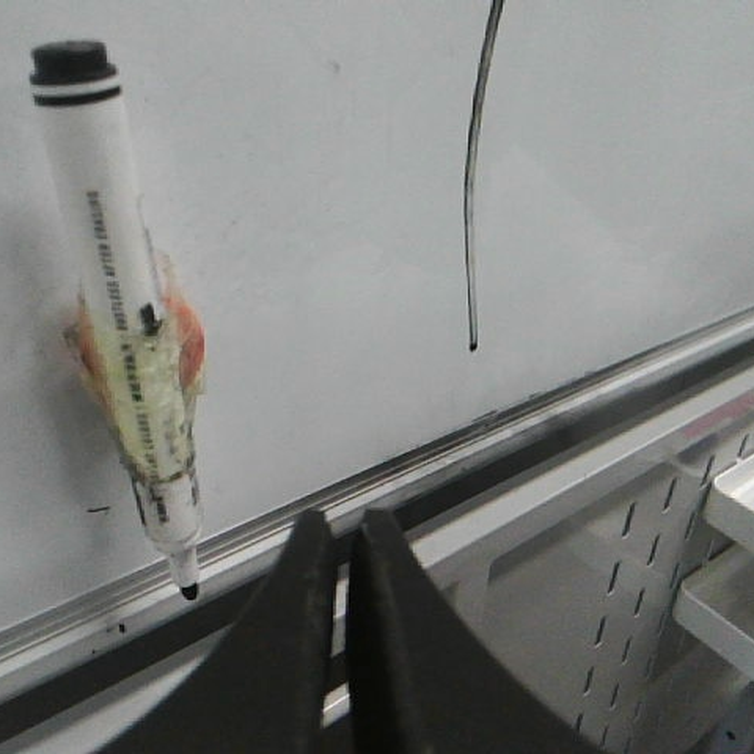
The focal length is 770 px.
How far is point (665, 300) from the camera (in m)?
0.330
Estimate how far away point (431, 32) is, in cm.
19.9
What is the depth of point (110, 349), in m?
0.157
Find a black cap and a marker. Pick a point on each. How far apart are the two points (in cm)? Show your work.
Black cap: at (79, 62), depth ≈ 13.4 cm
Marker: at (128, 321), depth ≈ 15.3 cm
Difference in the image plane ≈ 4.4 cm
Depth difference = 15.3 − 13.4 = 1.9 cm
Total distance = √(difference in the image plane² + depth difference²) = √(4.4² + 1.9²) = 4.8 cm
